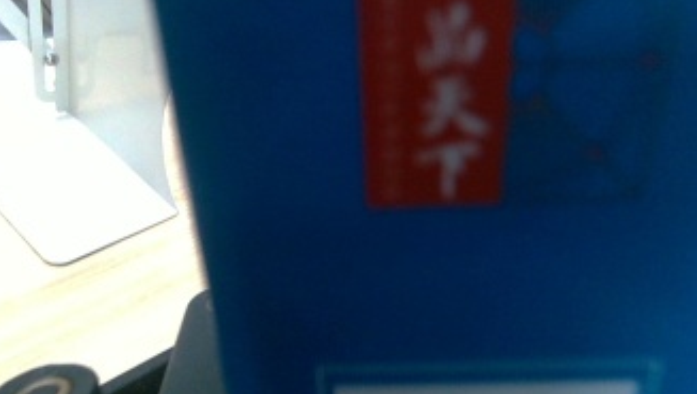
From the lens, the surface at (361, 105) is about 0.04 meters away.
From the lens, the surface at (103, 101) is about 0.32 meters away.
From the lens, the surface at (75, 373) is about 0.07 meters away.
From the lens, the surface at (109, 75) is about 0.31 meters away.
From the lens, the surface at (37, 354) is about 0.22 meters away.
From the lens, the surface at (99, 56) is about 0.31 meters away.
